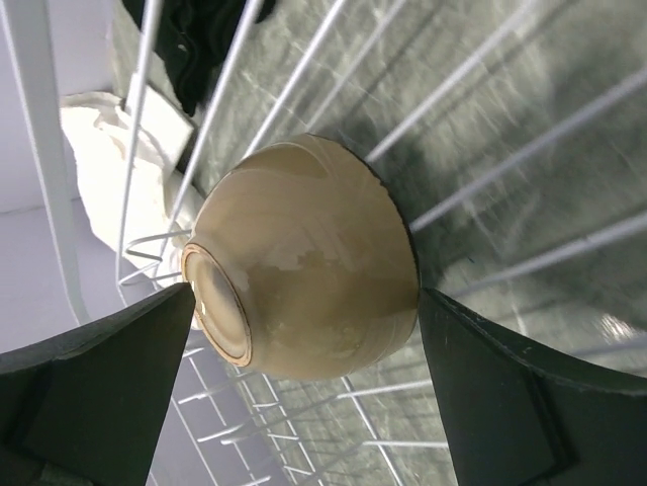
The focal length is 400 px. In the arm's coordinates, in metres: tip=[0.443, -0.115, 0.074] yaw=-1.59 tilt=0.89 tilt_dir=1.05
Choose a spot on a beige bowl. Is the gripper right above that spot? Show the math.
Beige bowl: at (299, 268)
Going straight down, the gripper lands at: (306, 292)
Gap right in the image ~ 0.005 m
Gap up in the image ~ 0.015 m
Image right, in the arm's axes = (cos(yaw), sin(yaw)) = (cos(-1.59), sin(-1.59)) = (-0.019, -1.000)
Image up, in the arm's axes = (-sin(yaw), cos(yaw)) = (1.000, -0.019)
Move = gap right * image right + gap up * image up = 0.005 * (-0.019, -1.000) + 0.015 * (1.000, -0.019) = (0.015, -0.005) m
New position = tip + move = (0.443, -0.115) + (0.015, -0.005) = (0.458, -0.120) m
Length of the move = sqrt(0.015**2 + (-0.005)**2) = 0.016 m
Lined up (within 0.02 m)? 0.016 < 0.02, so yes
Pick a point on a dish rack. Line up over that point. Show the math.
Dish rack: at (371, 399)
Going straight down, the gripper lands at: (306, 292)
Gap right in the image ~ -0.014 m (measured in the arm's xy plane; from this camera angle, the point appears right of the landing spot)
Gap up in the image ~ -0.120 m
Image right, in the arm's axes = (cos(yaw), sin(yaw)) = (cos(-1.59), sin(-1.59)) = (-0.019, -1.000)
Image up, in the arm's axes = (-sin(yaw), cos(yaw)) = (1.000, -0.019)
Move = gap right * image right + gap up * image up = -0.014 * (-0.019, -1.000) + (-0.120) * (1.000, -0.019) = (-0.120, 0.016) m
New position = tip + move = (0.443, -0.115) + (-0.120, 0.016) = (0.323, -0.099) m
Length of the move = sqrt((-0.120)**2 + 0.016**2) = 0.121 m
Lined up already (within 0.02 m)? 0.121 >= 0.02, so no
